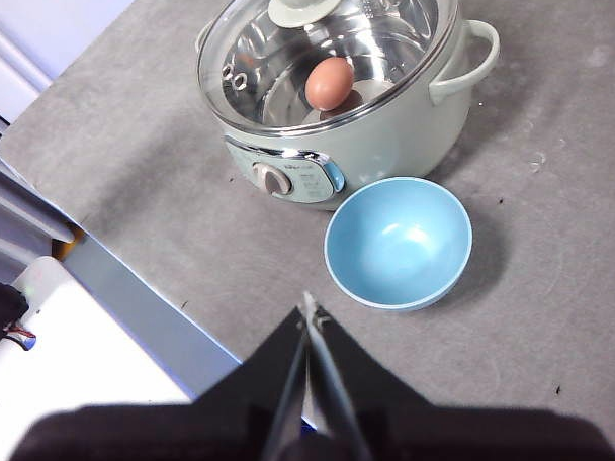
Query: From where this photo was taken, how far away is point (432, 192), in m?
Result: Approximately 0.384 metres.
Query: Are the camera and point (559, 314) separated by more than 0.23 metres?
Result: Yes.
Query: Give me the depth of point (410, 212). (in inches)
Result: Approximately 16.2 inches.
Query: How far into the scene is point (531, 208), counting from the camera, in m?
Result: Approximately 0.401 metres.
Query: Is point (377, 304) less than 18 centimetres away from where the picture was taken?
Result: No.
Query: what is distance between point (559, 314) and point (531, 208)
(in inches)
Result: Approximately 3.8 inches.
